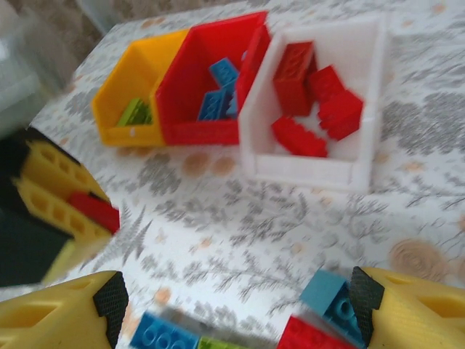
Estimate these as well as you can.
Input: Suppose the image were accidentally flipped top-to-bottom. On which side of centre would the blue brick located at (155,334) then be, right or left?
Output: left
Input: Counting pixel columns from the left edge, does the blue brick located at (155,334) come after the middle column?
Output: no
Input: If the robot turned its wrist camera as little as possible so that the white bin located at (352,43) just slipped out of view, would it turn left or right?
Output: left
